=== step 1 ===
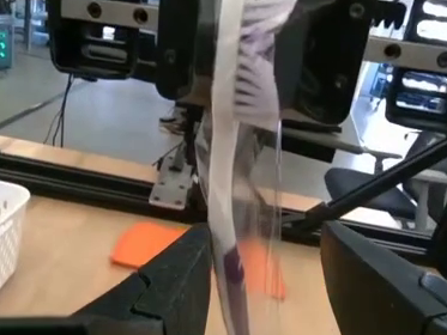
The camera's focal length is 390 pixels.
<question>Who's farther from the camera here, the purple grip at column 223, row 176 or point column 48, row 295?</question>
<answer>point column 48, row 295</answer>
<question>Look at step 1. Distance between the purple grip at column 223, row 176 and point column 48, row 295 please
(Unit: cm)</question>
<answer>34.0</answer>
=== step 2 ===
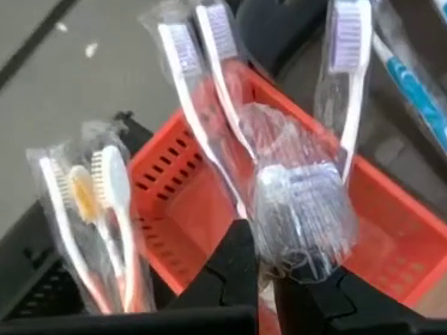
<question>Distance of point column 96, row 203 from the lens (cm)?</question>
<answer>18.8</answer>
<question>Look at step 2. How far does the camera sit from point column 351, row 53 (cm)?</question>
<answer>16.6</answer>
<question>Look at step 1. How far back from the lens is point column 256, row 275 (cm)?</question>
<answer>10.9</answer>
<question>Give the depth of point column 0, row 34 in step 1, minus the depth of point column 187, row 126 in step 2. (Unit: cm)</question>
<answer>399.9</answer>
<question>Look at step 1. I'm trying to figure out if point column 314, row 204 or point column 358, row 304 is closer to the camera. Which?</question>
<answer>point column 358, row 304</answer>
